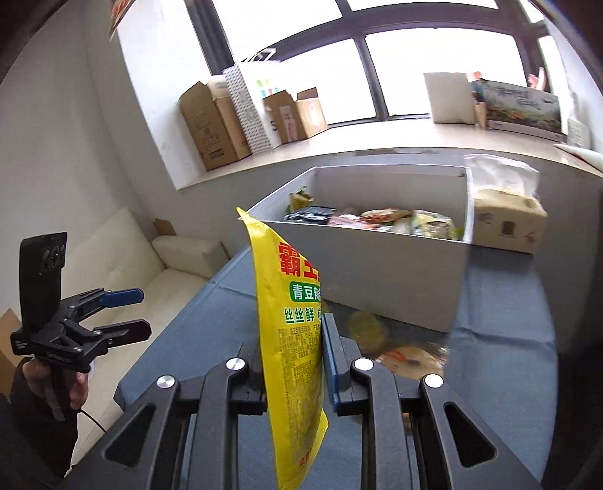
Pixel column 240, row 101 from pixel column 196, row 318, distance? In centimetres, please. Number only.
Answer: 80
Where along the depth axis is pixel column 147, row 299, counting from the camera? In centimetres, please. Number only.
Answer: 99
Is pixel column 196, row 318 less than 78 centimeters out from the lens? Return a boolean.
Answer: True
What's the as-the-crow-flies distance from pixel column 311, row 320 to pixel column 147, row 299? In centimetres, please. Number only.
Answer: 119
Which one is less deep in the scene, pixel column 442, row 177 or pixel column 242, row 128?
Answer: pixel column 442, row 177
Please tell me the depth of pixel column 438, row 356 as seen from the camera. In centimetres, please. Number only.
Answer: 19
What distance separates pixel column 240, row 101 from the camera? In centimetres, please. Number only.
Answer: 72
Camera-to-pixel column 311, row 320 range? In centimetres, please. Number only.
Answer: 9
